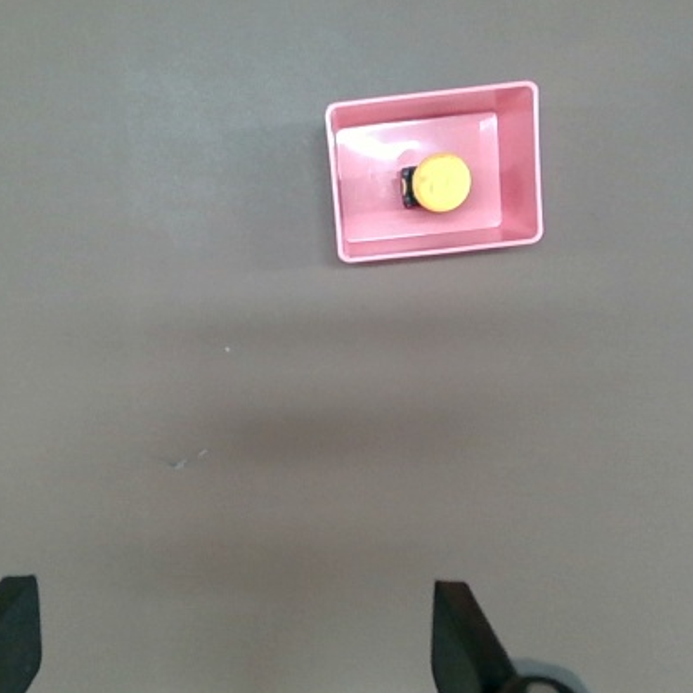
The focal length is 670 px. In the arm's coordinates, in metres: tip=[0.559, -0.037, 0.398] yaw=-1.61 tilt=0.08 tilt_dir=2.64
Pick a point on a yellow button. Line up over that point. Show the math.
Yellow button: pixel (442, 177)
Spot straight below the gripper: (285, 337)
Error right in the picture ~ 0.109 m
Error up in the picture ~ 0.122 m
Picture right, in the arm's axes = (cos(yaw), sin(yaw)) = (cos(-1.61), sin(-1.61)) = (-0.039, -0.999)
Picture up, in the arm's axes = (-sin(yaw), cos(yaw)) = (0.999, -0.039)
Move = error right * picture right + error up * picture up = 0.109 * (-0.039, -0.999) + 0.122 * (0.999, -0.039) = (0.118, -0.114) m
Target = tip + move = (0.559, -0.037) + (0.118, -0.114) = (0.677, -0.151) m
Length of the move = sqrt(0.118**2 + (-0.114)**2) = 0.164 m
Lined up before the move (within 0.02 m)? 0.164 >= 0.02, so no
